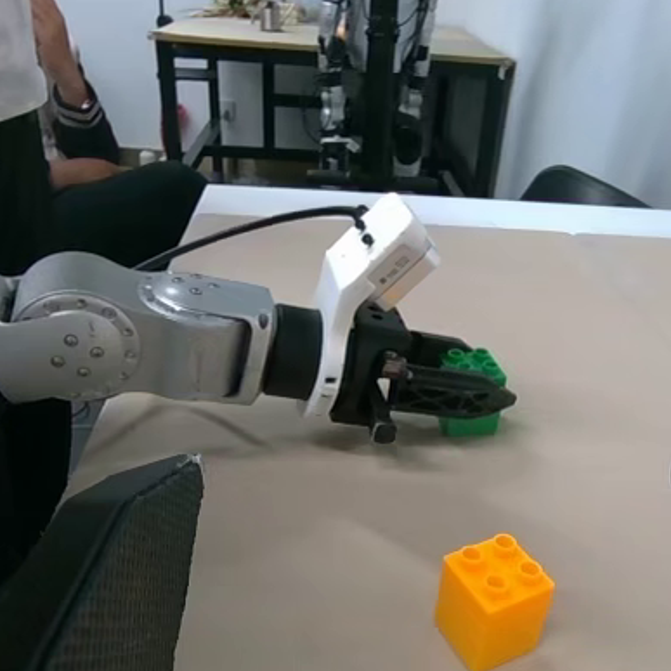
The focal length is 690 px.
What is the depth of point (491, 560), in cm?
25.9
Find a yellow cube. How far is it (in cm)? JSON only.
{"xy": [496, 592], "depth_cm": 24.1}
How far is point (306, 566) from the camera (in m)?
0.30
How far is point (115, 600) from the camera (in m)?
0.07
